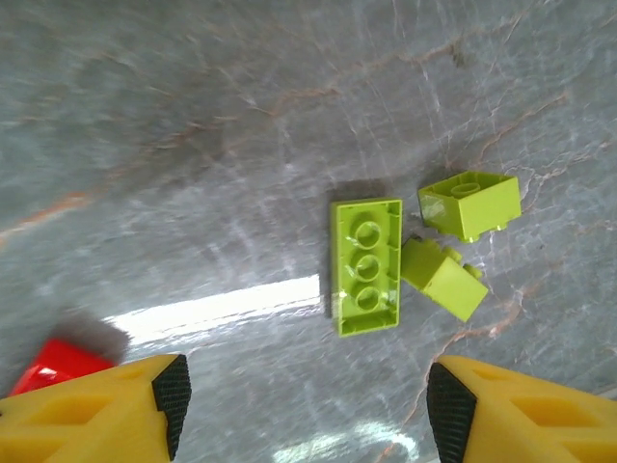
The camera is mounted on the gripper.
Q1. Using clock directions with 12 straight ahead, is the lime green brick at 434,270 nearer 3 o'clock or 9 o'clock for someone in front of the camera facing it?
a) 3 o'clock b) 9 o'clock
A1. b

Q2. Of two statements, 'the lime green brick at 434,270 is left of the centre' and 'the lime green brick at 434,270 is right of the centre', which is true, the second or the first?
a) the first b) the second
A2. b

